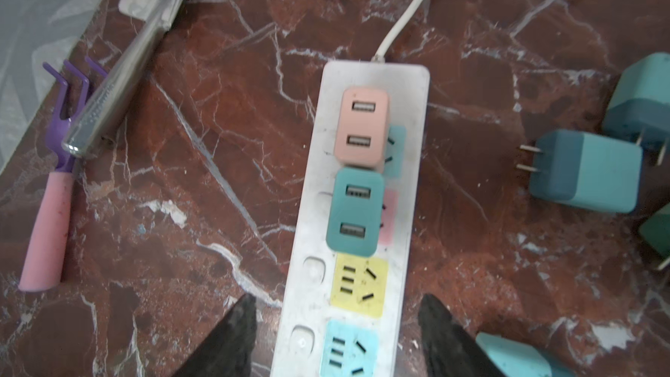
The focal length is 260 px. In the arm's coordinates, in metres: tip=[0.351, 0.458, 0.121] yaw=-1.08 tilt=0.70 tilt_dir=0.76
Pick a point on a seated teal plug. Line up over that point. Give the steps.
Seated teal plug: at (356, 210)
Going straight down, the gripper lands at: (361, 267)
Error right in the image ≈ 0.003 m
Error up in the image ≈ 0.033 m
Image right, in the arm's axes = (cos(yaw), sin(yaw)) = (cos(-1.08), sin(-1.08)) = (0.471, -0.882)
Image up, in the arm's axes = (-sin(yaw), cos(yaw)) = (0.882, 0.471)
Move = error right × image right + error up × image up = 0.003 × (0.471, -0.882) + 0.033 × (0.882, 0.471) = (0.031, 0.013) m
Goal = tip + move = (0.351, 0.458) + (0.031, 0.013) = (0.382, 0.471) m
Distance to move = √(0.031² + 0.013²) = 0.034 m
Lined up to begin with (within 0.02 m)? 0.034 ≥ 0.02, so no
